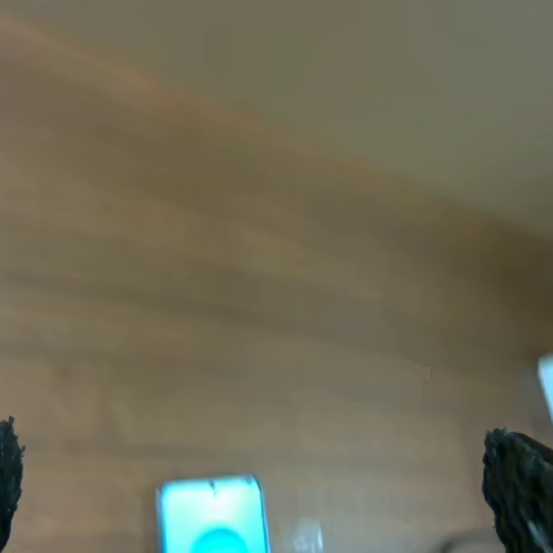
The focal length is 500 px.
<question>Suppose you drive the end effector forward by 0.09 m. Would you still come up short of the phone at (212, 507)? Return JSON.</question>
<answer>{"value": true}</answer>
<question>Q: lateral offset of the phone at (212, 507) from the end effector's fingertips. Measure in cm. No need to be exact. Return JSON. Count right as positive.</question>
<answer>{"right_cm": -3}</answer>
